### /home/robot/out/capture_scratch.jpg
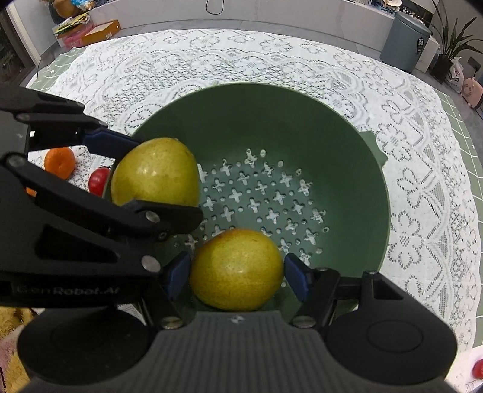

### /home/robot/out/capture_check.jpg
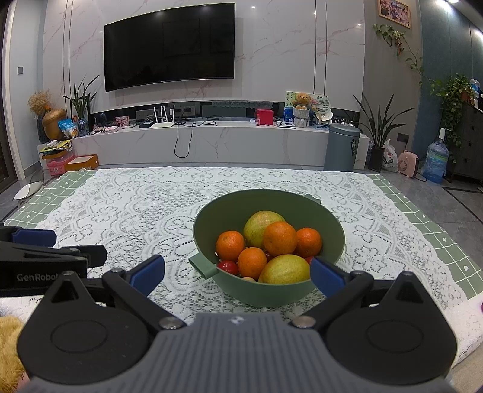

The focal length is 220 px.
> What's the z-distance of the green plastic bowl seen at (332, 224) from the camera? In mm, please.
Approx. 303 millimetres.
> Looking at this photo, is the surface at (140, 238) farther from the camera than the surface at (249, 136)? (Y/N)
N.
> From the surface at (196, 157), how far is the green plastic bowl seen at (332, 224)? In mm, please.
Approx. 1678 millimetres.
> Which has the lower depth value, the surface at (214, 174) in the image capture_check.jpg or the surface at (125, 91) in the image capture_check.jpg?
The surface at (214, 174) in the image capture_check.jpg.
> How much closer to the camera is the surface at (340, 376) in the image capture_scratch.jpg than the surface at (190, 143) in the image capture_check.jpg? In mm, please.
1765 millimetres.
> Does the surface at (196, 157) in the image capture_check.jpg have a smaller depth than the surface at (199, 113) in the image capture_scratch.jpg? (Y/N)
N.
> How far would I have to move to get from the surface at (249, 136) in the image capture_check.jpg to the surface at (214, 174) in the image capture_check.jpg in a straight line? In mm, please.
Approx. 1224 millimetres.
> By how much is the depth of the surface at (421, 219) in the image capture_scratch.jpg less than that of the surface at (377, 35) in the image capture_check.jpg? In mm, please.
1205 millimetres.
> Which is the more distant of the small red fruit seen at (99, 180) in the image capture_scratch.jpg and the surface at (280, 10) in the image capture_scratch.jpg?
The surface at (280, 10) in the image capture_scratch.jpg.
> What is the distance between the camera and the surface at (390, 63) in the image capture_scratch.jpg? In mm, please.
Approx. 1000 millimetres.
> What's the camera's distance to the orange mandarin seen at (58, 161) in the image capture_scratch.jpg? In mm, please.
Approx. 218 millimetres.
